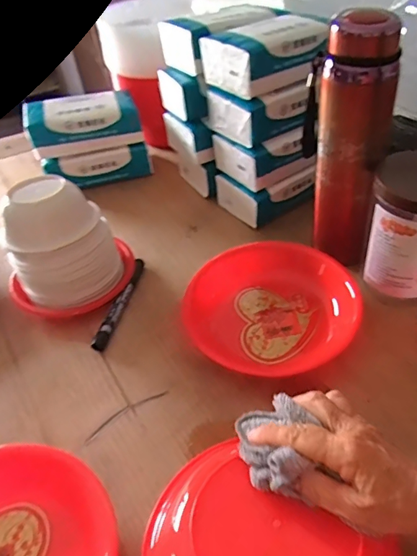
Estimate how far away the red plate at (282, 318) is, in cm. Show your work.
Edge pixels: (180, 310), (363, 309)
Physical size parallel to the image plane ≈ 20.4 cm
Apparent size = √((363 − 180)² + (310 − 309)²) = 183 px
Focal length ≈ 460 px
Depth = focal length × physical size ÷ apparent size = 460 × 20.4 ÷ 183 = 51.3 cm
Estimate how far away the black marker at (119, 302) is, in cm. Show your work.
Edge pixels: (142, 259), (95, 351)
Physical size parallel to the image plane ≈ 12.1 cm
Apparent size = √((142 − 95)² + (351 − 259)²) = 103 px
Depth = focal length × physical size ÷ apparent size = 460 × 12.1 ÷ 103 = 54.0 cm
